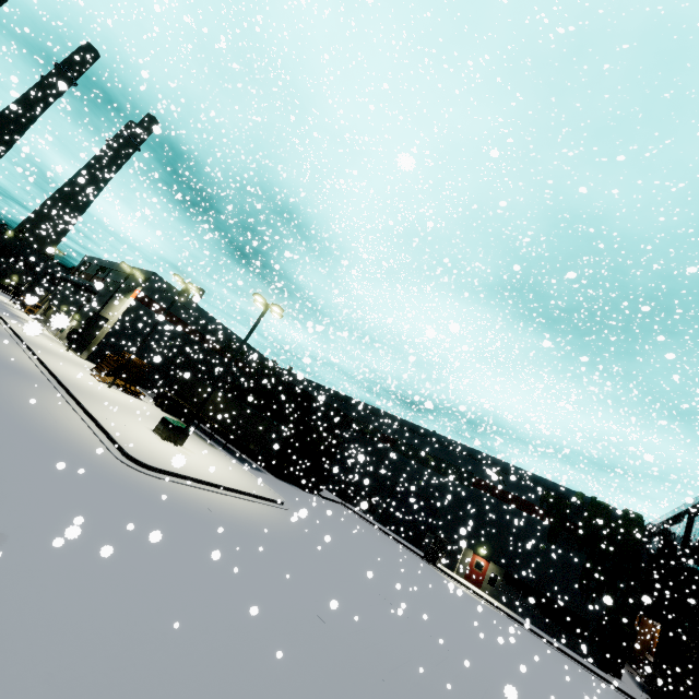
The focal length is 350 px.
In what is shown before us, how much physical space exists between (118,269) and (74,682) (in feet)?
152

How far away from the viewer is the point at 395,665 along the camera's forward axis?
32.1 feet

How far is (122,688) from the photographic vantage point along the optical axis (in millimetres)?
4887

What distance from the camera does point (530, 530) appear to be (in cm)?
3005

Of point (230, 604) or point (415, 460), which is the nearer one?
point (230, 604)

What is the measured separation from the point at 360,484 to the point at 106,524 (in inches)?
1276

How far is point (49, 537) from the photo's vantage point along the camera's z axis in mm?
7082

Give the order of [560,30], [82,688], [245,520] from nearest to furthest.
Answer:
[82,688], [560,30], [245,520]

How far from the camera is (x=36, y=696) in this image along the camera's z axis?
422cm

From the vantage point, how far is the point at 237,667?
21.1ft

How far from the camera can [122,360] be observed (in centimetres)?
2980

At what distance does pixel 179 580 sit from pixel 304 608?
3.91 m

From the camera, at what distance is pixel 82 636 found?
5.34 meters

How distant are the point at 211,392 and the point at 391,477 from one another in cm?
2396

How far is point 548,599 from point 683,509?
17.6 m

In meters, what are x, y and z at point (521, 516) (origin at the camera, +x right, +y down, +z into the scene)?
(15.17, 14.68, 30.81)

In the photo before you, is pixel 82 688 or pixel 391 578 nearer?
pixel 82 688

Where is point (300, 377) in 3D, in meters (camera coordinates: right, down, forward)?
(-1.20, 0.69, 8.61)

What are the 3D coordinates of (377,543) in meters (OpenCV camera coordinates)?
(2.09, 14.57, 26.27)

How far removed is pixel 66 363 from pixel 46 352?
1650 millimetres

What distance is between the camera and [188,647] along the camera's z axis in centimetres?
628

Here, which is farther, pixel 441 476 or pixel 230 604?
pixel 441 476

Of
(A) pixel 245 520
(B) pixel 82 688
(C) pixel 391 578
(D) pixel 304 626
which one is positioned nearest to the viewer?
(B) pixel 82 688
